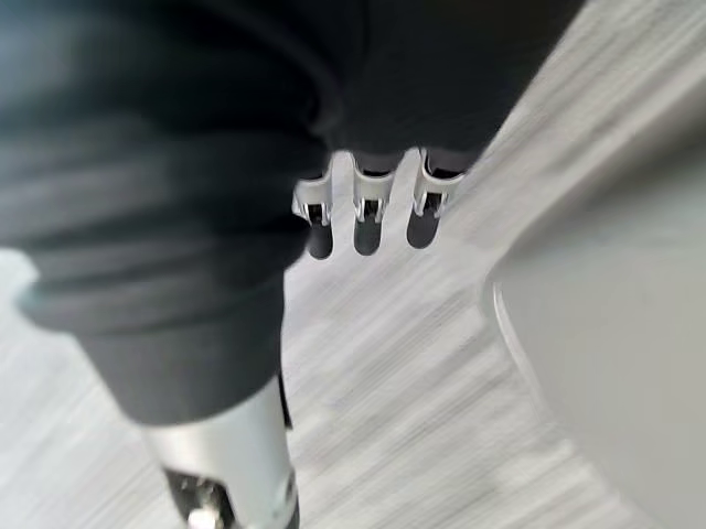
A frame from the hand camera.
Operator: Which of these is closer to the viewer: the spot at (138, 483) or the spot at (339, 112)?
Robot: the spot at (339, 112)
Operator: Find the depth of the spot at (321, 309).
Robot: ~67.3 cm
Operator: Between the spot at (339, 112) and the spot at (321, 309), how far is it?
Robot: ~61.5 cm
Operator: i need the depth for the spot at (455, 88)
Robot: ~7.2 cm
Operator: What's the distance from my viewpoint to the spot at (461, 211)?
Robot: ~57.6 cm
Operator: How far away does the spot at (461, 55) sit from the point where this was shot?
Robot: ~6.4 cm
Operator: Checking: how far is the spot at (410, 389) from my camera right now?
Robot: ~60.2 cm
